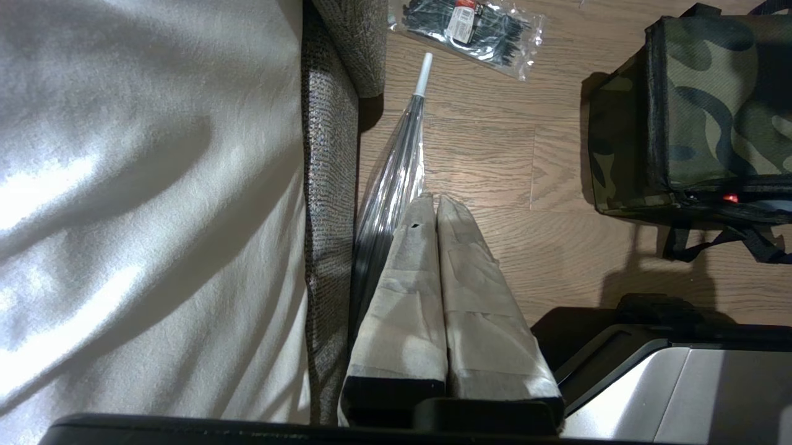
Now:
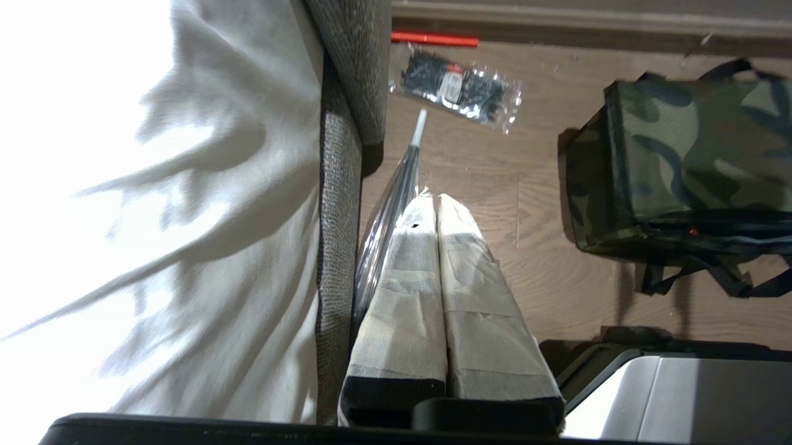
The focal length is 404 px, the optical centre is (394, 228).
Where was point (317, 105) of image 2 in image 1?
[295, 66]
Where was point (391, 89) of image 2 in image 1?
[391, 28]
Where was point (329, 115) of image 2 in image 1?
[313, 74]
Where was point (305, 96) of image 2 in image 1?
[275, 59]
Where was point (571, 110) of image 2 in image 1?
[599, 50]
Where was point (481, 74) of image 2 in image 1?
[496, 8]
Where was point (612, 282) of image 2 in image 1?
[631, 246]
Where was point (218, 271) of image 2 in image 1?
[142, 351]
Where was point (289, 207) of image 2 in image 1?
[259, 212]
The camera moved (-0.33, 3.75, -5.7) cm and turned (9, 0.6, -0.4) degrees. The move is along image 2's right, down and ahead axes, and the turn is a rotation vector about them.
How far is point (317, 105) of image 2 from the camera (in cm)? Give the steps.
In image 1: (295, 66)
Lens distortion: small
Corrected for the turn = (295, 66) rotated by (-9, -0.6, 0.4) degrees = (296, 135)
Parallax in y = 135 - 105 = 30 px
Pixels from centre = 135 - 228 = -93 px
Depth = (focal length * move down - pixels from centre * move ahead) / parallax = (404 * 3.75 - (-93) * (-5.7)) / 30 = (1515 - 530.1) / 30 = 984.9 / 30 = 32.8 cm
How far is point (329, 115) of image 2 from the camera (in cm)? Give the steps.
In image 1: (313, 74)
Lens distortion: small
Corrected for the turn = (313, 74) rotated by (-9, -0.6, 0.4) degrees = (313, 142)
Parallax in y = 142 - 115 = 27 px
Pixels from centre = 142 - 228 = -86 px
Depth = (focal length * move down - pixels from centre * move ahead) / parallax = (404 * 3.75 - (-86) * (-5.7)) / 27 = (1515 - 490.2) / 27 = 1024.8 / 27 = 38.0 cm
